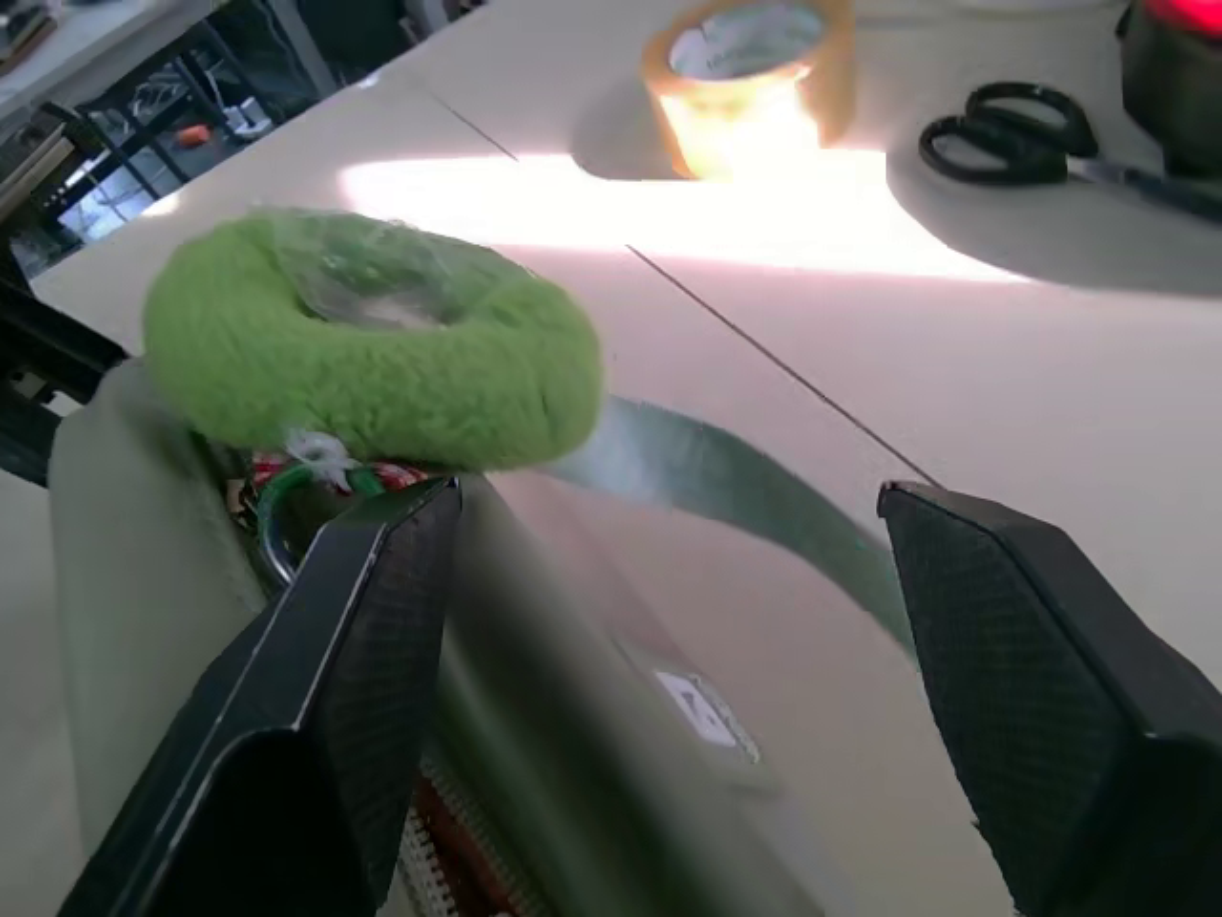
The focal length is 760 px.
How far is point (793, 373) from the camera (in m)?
0.294
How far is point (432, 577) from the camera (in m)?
0.088
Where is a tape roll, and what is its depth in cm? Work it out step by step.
Pixel: (749, 81)
Edges: (648, 88), (854, 88)
Size in the image = 854 - 648 = 206 px
Physical size ≈ 9.9 cm
Depth = focal length * physical size / size in the image = 760 * 9.9 / 206 = 36.5 cm
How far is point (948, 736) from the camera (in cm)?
8.3
